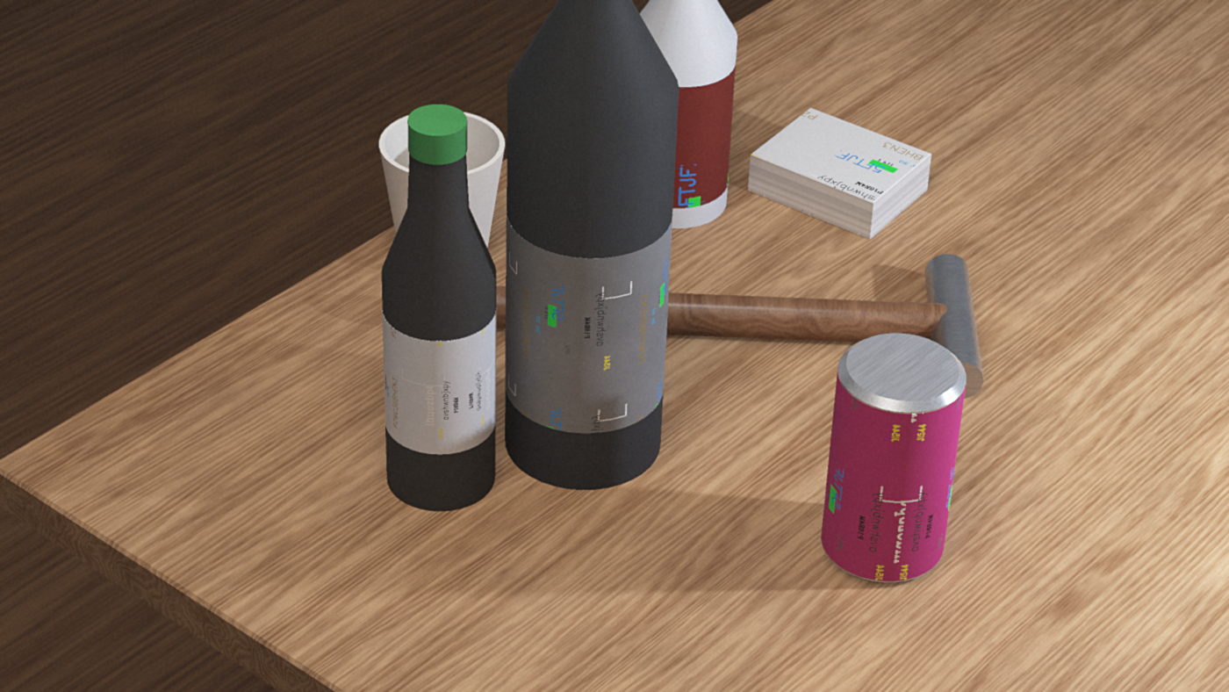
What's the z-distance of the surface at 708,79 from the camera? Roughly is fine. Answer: approx. 1.6 metres
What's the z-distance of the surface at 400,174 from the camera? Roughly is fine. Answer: approx. 1.6 metres
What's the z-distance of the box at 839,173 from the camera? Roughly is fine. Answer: approx. 1.7 metres
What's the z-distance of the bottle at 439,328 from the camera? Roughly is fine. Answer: approx. 1.4 metres
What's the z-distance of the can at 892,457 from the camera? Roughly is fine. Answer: approx. 1.4 metres
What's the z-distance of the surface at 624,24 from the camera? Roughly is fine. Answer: approx. 1.4 metres
